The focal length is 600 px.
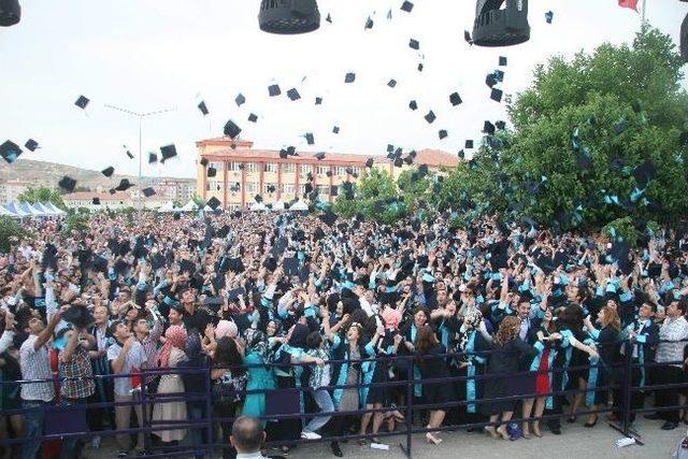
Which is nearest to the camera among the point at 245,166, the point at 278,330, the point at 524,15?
the point at 524,15

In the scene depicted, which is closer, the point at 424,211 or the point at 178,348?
the point at 178,348

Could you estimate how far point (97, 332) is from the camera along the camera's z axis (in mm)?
5664

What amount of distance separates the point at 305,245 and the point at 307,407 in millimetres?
11760

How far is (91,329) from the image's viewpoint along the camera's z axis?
5836 mm

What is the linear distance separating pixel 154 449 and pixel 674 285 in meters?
7.41

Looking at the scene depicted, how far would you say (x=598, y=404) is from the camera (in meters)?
6.14

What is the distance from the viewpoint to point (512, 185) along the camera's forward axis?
59.6 ft

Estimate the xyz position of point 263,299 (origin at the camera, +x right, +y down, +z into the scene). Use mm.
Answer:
(-900, 785, 6785)

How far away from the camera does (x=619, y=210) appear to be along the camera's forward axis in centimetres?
1620

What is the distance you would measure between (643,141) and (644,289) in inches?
327

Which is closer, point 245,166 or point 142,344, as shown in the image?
point 142,344

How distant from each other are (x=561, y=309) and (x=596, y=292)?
2160 millimetres

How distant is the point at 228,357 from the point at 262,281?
13.1 feet

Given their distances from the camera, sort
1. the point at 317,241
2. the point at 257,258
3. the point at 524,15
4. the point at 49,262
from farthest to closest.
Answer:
1. the point at 317,241
2. the point at 257,258
3. the point at 49,262
4. the point at 524,15

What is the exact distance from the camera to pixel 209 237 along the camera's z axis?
1555 centimetres

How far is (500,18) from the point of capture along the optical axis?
4.73m

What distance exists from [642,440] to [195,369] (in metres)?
3.99

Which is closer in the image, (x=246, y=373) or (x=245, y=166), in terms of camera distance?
(x=246, y=373)

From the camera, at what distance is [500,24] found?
4719 mm

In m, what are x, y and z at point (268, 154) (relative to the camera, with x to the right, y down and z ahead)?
(-9.64, -9.57, 76.75)

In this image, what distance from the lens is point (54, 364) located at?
5.03 meters

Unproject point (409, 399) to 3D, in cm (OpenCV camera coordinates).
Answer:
(52, 137, 486)
